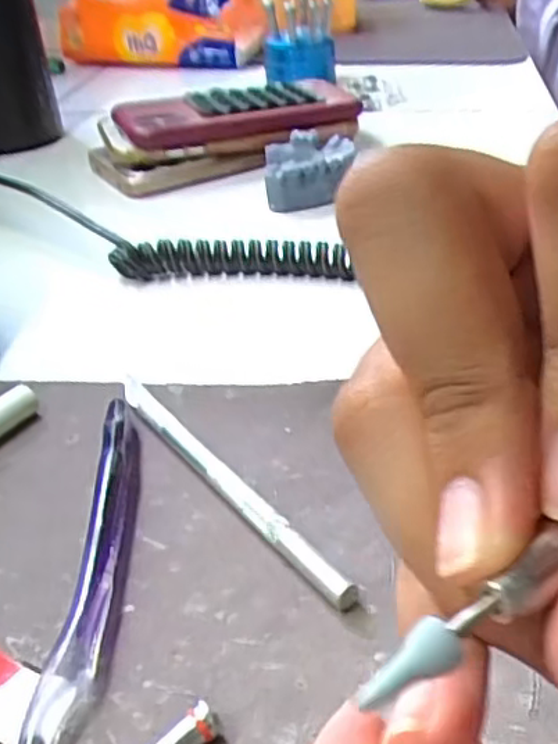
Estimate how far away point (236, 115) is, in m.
0.51
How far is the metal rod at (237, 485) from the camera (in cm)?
25.2
